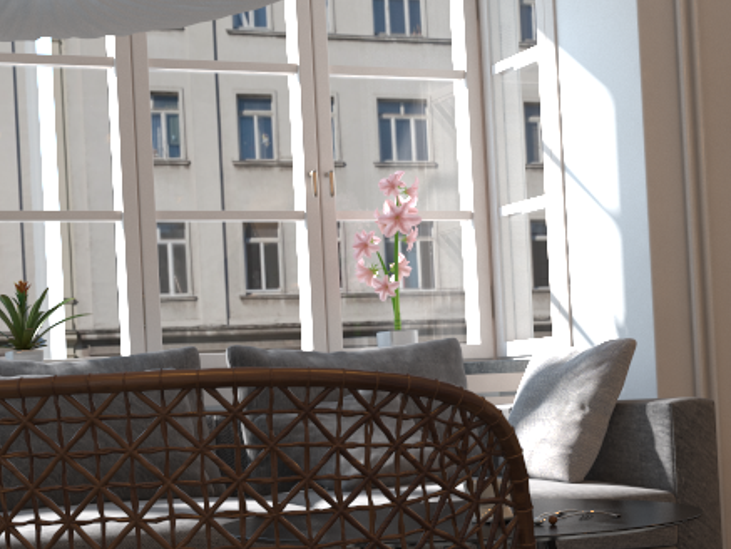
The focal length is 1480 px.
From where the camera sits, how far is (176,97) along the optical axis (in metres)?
55.5

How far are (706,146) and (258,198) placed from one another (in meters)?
50.6

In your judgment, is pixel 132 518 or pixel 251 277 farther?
pixel 251 277

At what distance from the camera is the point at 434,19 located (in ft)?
183

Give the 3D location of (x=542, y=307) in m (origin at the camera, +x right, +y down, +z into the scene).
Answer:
(5.92, 1.14, 50.80)

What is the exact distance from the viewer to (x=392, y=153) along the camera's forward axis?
181 feet

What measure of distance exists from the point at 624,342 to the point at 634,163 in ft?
2.71

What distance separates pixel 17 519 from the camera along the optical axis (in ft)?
11.8

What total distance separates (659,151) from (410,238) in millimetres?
914

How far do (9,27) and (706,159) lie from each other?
8.93ft

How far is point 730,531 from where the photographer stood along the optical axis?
4.87 m

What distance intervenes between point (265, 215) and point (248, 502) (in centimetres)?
167

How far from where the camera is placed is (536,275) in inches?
2009

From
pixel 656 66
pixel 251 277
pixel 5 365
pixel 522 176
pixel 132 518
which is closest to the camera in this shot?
pixel 132 518

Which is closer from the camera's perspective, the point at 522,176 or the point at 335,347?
the point at 335,347

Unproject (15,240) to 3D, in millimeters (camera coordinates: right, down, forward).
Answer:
(-13662, -1375, 57155)

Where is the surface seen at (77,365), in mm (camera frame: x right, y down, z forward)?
(-861, 271, 4369)

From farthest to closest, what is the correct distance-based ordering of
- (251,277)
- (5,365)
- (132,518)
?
1. (251,277)
2. (5,365)
3. (132,518)

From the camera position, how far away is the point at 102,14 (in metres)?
2.84

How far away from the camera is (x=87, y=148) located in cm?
5536

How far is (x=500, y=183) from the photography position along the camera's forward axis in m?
18.7

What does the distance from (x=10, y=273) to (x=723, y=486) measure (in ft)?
178

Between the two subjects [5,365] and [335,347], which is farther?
[335,347]
